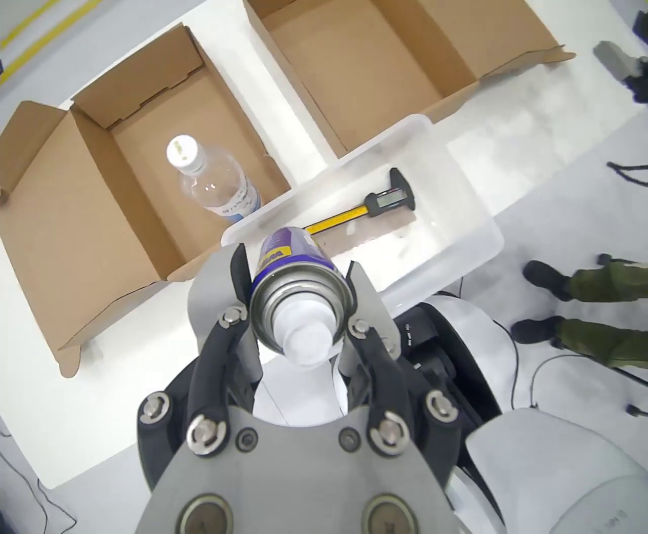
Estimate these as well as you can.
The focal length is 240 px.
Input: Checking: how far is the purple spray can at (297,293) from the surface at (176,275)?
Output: Roughly 28.4 centimeters.
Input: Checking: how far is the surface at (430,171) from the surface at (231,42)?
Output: Roughly 39.9 centimeters.
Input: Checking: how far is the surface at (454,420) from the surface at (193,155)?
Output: Roughly 24.4 centimeters.
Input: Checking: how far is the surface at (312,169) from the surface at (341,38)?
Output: Roughly 23.3 centimeters.
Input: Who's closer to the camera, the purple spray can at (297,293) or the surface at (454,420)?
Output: The surface at (454,420).
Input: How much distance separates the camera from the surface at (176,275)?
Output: Roughly 32.6 centimeters.
